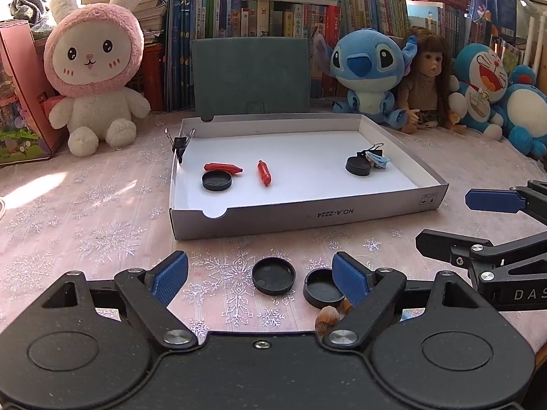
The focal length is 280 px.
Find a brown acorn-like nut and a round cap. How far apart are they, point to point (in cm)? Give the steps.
Brown acorn-like nut: at (327, 318), depth ≈ 16.8 cm
Round cap: at (273, 275), depth ≈ 21.4 cm
Gap in the image plane ≈ 3.8 cm
Depth gap = 21.4 - 16.8 = 4.6 cm
Distance = sqrt(gap in the image plane^2 + depth gap^2) = sqrt(3.8^2 + 4.6^2) = 6.0 cm
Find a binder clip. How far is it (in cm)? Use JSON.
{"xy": [180, 142], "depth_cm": 33.0}
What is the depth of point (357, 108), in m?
0.523
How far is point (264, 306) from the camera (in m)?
0.191
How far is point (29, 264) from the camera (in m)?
0.190
